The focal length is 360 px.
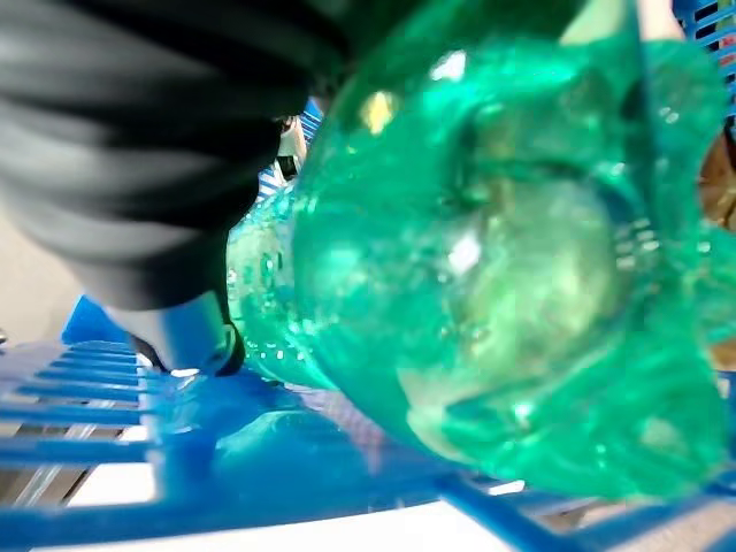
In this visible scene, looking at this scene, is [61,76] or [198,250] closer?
[61,76]

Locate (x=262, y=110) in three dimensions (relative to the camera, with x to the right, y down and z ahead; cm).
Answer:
(-2.3, -4.7, 9.4)

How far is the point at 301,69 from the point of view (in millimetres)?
92

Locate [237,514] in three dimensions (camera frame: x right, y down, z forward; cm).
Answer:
(-2.7, 5.3, 8.8)

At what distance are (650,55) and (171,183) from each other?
0.158 metres

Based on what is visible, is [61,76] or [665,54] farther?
[665,54]

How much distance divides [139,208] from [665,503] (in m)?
0.173

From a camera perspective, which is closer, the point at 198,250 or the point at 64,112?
the point at 64,112

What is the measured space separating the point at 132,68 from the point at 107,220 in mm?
45

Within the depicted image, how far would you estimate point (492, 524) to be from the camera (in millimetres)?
88

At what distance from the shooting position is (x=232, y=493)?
9.2 centimetres

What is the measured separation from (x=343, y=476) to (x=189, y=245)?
8.5 cm

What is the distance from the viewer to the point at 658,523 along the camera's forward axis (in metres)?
0.102

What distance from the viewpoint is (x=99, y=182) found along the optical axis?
9.1cm

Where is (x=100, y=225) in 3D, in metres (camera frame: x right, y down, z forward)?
(-0.070, -0.019, 0.102)

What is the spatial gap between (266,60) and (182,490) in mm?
107

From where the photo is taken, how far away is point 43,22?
6.4cm

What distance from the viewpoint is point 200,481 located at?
0.100 m

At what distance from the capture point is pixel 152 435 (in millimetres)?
131

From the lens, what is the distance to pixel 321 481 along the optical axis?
106mm

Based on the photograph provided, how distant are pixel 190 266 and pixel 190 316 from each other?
0.096 ft
